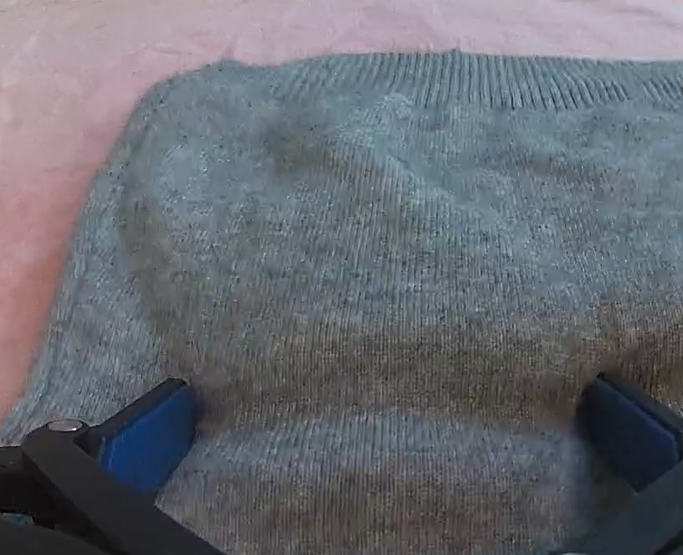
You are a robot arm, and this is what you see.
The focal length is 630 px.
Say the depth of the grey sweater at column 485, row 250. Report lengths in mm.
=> approximately 162mm
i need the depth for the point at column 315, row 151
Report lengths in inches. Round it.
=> approximately 8in
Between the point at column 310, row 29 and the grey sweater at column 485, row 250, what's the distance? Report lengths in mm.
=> approximately 204mm
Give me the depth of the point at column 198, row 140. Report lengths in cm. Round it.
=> approximately 22cm
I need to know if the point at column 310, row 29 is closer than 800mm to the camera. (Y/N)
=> Y
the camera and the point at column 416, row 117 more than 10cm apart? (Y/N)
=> Y
